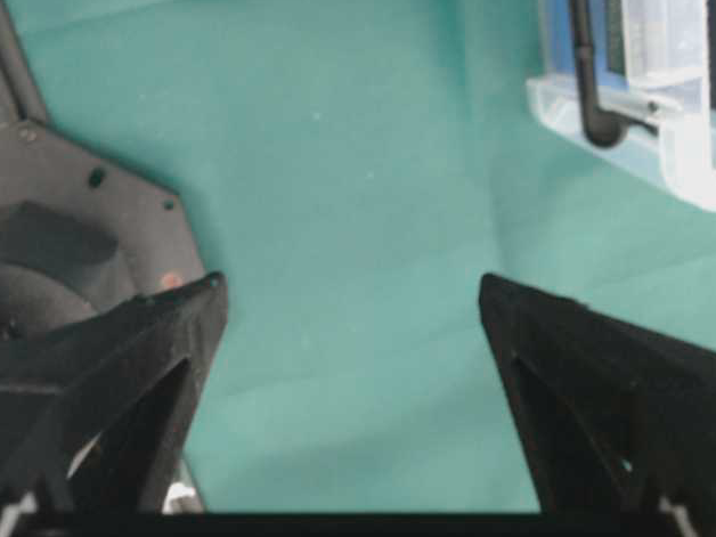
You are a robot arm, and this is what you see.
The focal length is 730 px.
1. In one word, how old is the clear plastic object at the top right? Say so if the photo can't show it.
Unknown
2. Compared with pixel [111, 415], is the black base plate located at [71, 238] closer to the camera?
No.
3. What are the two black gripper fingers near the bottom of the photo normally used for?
They are used to grasp and hold objects.
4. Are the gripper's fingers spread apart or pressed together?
Spread apart
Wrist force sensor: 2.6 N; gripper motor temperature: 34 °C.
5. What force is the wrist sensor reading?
The wrist force sensor reads 2.6 N.
